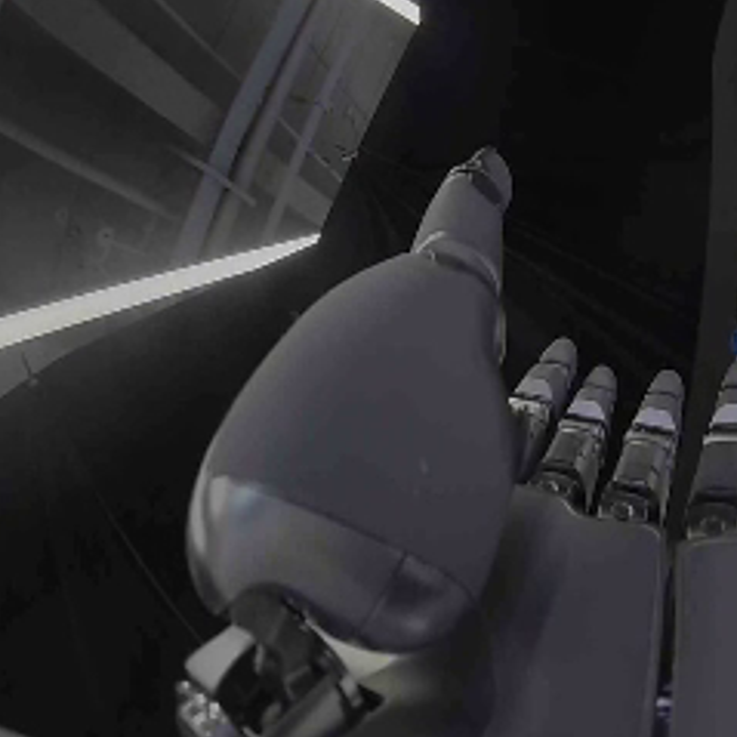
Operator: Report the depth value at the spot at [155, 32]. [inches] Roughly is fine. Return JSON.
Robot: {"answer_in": 72}
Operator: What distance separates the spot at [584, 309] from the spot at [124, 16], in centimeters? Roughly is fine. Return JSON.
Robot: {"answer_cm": 237}
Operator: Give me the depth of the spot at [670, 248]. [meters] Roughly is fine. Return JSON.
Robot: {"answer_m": 0.98}
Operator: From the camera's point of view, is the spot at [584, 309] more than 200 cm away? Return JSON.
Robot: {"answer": false}
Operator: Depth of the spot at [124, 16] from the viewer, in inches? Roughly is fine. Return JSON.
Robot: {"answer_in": 66}
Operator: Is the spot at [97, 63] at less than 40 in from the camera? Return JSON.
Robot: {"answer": false}
